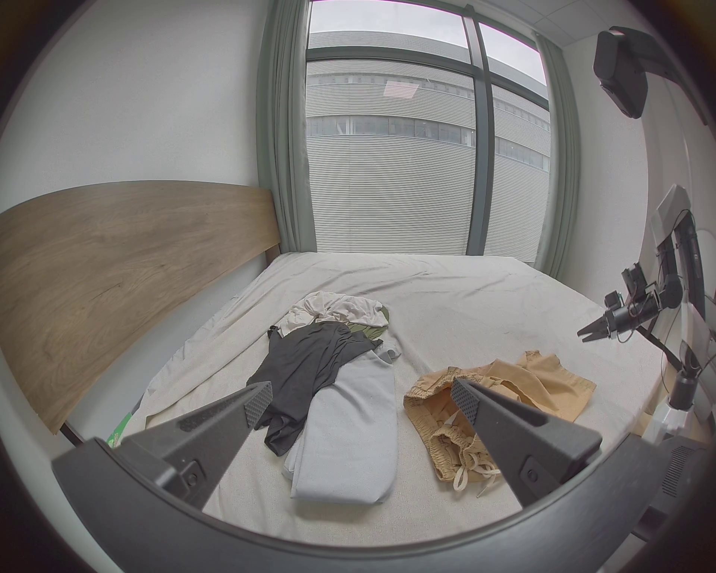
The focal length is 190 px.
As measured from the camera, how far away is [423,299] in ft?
2.412

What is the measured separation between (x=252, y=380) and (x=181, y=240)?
0.514 m

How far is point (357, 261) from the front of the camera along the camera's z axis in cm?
119.6

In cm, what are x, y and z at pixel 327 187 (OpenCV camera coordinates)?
(-21.9, -73.8, 133.0)

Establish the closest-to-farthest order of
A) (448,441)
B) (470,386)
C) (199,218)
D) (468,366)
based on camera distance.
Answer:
(470,386) → (448,441) → (468,366) → (199,218)

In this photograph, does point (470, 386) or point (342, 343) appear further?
point (342, 343)

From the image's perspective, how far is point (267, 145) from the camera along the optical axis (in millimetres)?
1059

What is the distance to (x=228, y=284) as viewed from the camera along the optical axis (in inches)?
30.96

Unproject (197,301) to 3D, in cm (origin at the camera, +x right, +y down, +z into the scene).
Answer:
(-58.3, 5.3, 57.6)

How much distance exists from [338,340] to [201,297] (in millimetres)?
561

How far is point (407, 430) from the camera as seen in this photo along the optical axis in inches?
11.51

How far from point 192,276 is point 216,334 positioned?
22.2 cm

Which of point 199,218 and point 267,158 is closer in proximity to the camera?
point 199,218

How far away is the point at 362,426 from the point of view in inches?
11.53

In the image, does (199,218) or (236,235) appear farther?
(236,235)

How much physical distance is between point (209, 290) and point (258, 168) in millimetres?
963

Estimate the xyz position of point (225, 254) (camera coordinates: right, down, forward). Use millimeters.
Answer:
(-568, -138, 730)

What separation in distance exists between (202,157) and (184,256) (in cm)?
47.2

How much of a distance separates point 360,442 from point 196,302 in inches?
27.31

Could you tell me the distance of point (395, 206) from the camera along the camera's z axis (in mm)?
1405

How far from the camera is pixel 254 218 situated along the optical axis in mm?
992

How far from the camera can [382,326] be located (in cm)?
57.7

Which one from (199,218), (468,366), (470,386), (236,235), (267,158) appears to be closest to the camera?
(470,386)
